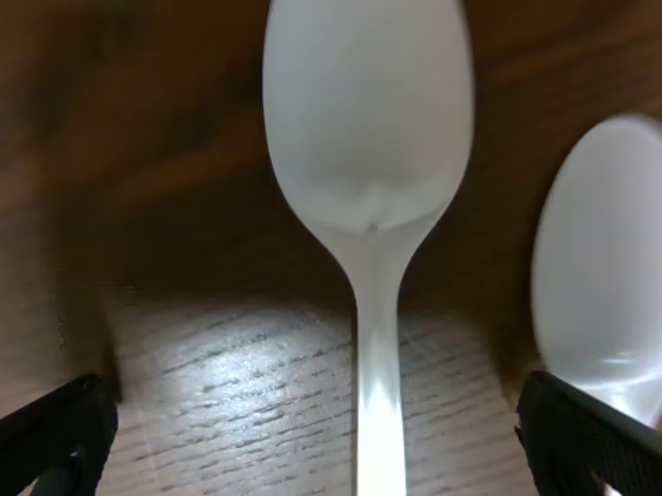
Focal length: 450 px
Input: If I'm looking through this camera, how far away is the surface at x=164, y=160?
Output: 8.4 centimetres
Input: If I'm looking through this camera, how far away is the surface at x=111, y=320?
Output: 9.3 centimetres
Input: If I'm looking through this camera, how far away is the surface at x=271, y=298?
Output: 9.4 centimetres
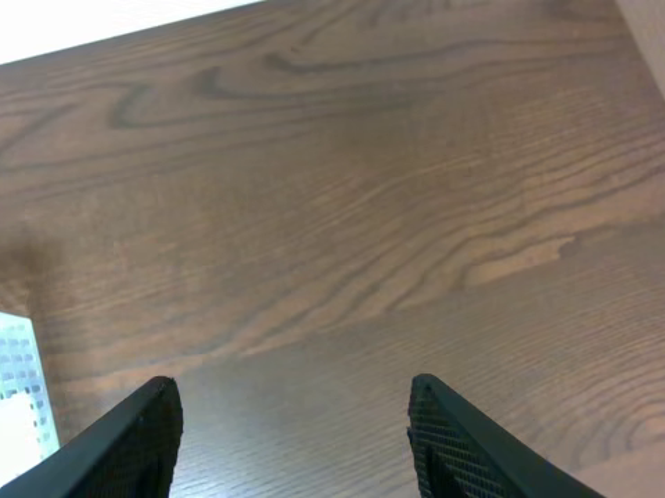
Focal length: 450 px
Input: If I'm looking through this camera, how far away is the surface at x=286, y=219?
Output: 43.0 centimetres
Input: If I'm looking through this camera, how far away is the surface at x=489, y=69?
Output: 48.9 centimetres
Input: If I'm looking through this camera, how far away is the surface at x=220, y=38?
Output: 45.9 centimetres
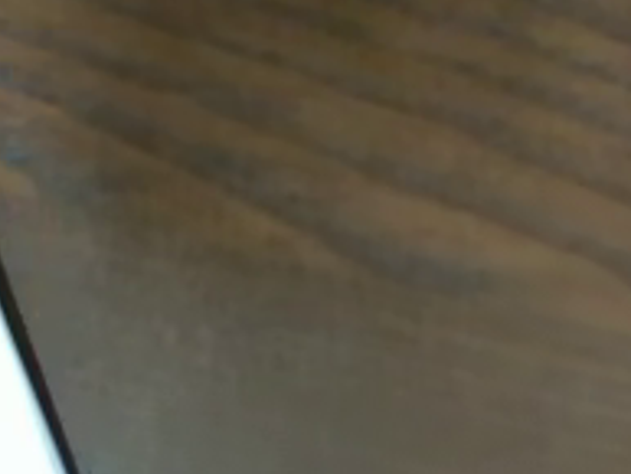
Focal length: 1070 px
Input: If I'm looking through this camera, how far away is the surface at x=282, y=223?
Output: 24.9 centimetres
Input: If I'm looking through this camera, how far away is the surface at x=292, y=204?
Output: 25.0 centimetres
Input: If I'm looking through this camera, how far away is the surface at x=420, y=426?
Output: 25.3 centimetres
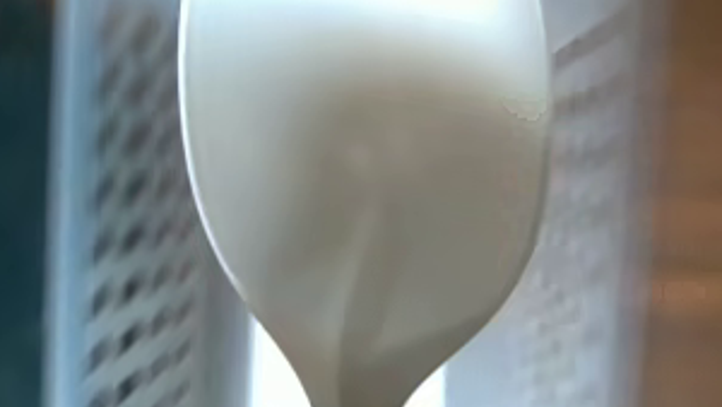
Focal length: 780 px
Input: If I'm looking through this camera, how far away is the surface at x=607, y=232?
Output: 25.0 centimetres
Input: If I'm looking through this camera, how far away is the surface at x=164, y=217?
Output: 22.6 centimetres
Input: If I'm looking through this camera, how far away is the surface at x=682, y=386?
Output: 25.1 centimetres
